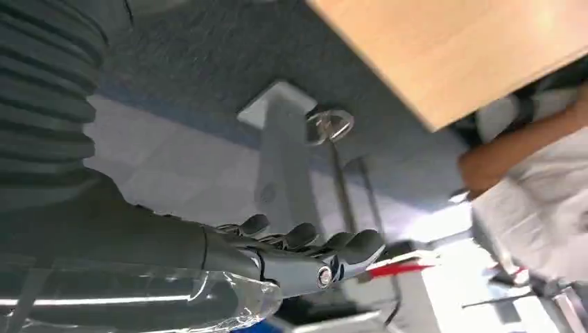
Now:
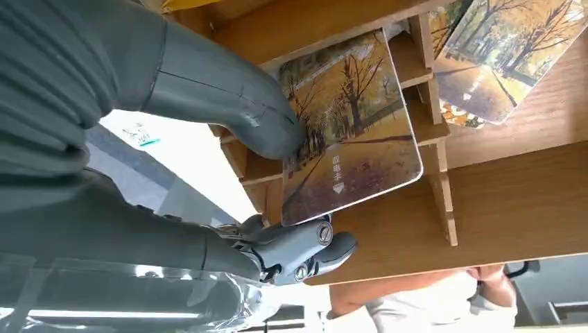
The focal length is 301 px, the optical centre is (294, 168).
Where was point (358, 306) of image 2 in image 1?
[499, 178]
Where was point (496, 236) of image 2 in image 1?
out of view
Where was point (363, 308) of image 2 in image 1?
[507, 179]
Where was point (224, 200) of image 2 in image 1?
[357, 30]
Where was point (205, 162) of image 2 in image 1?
out of view
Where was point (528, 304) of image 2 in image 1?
out of view
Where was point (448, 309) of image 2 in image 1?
out of view
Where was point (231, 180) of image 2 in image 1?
out of view
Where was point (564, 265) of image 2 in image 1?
out of view
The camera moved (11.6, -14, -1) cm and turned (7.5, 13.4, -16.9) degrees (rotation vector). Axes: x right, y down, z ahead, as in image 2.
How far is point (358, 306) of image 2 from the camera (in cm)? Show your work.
Match in image 1: (499, 178)
Lens distortion: small
With the camera's turn undone = (499, 178) rotated by (-7.5, -13.4, 16.9) degrees = (397, 258)
Shift in y = 258 - 306 = -48 px
Pixels from centre = 258 - 168 = 90 px
Depth = (focal length * move down - pixels from centre * move ahead) / shift = (301 * (-14) - 90 * (-1)) / (-48) = (-4214 - (-90)) / (-48) = -4124 / (-48) = 85.9 cm
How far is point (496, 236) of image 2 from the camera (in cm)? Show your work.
Match in image 1: out of view, so can't triangulate
Depth ≈ 18.7 cm
